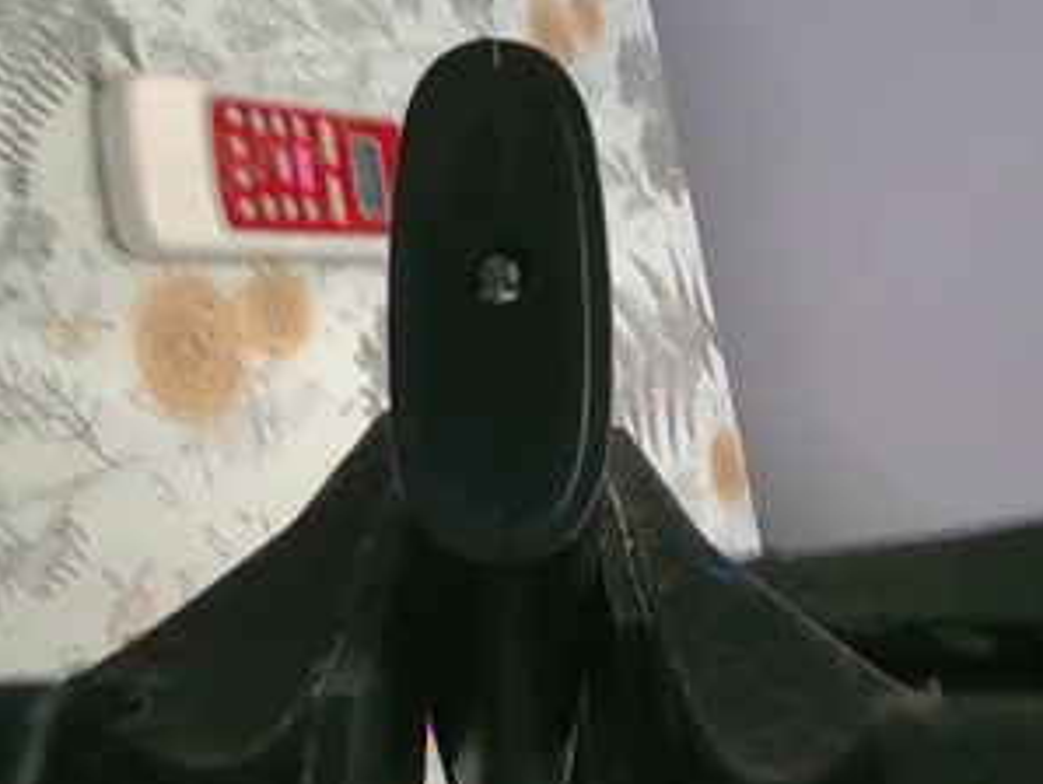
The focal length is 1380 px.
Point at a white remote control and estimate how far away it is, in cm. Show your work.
Pixel: (218, 173)
Opposite edges: (248, 92), (248, 253)
Size in pixels = 253 - 92 = 161 px
Physical size ≈ 5.0 cm
Depth = focal length × physical size / size in pixels = 1380 × 5.0 / 161 = 42.9 cm
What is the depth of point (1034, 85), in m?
0.678
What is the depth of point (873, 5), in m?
0.715
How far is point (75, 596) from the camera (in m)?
0.358
